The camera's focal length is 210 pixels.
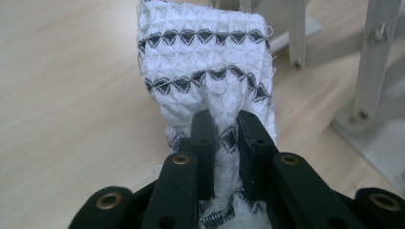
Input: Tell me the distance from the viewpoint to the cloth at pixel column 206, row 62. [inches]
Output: Roughly 5.3 inches
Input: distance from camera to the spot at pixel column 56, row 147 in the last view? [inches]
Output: Roughly 6.8 inches
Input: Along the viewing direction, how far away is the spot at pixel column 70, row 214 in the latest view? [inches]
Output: Roughly 5.9 inches
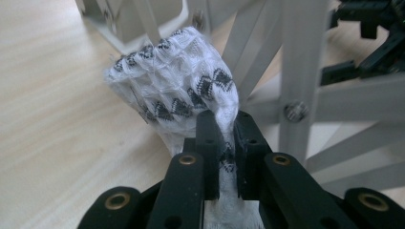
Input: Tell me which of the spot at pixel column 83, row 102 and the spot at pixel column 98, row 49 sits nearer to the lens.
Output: The spot at pixel column 83, row 102
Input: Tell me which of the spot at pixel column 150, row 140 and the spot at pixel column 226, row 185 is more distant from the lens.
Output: The spot at pixel column 150, row 140
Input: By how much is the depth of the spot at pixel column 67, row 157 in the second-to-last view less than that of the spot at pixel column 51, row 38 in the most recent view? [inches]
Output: 1.3 inches
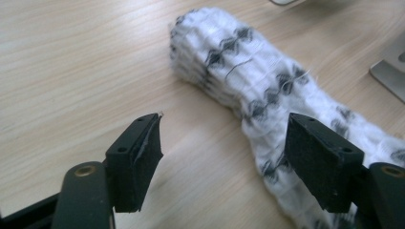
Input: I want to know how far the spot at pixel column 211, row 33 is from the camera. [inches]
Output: Roughly 5.0 inches
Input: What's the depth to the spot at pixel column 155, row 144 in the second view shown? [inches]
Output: Roughly 6.6 inches
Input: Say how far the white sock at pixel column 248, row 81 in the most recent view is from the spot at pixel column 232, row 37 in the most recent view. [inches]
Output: Roughly 1.2 inches
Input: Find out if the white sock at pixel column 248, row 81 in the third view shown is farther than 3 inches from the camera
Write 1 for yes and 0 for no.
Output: 1
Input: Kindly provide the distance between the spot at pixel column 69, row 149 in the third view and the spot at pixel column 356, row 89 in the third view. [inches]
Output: Roughly 8.5 inches
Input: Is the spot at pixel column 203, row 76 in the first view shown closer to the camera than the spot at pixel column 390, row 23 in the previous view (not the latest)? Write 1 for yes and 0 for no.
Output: 1
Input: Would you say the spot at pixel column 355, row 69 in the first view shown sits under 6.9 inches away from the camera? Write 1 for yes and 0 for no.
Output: 0
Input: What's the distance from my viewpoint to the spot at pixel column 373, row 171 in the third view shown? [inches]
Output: Roughly 2.4 inches
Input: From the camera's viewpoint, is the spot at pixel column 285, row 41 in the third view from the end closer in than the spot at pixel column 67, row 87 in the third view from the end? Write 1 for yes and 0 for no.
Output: 0
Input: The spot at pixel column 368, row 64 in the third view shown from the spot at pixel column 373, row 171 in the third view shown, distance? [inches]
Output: Roughly 6.7 inches
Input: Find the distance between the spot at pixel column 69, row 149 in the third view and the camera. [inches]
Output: Roughly 4.9 inches
